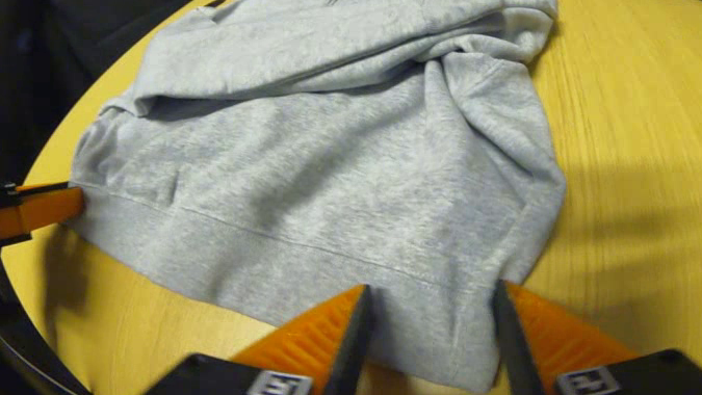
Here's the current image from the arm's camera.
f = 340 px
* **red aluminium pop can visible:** false
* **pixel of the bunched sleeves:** (349, 49)
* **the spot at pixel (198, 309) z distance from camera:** 6.9 inches
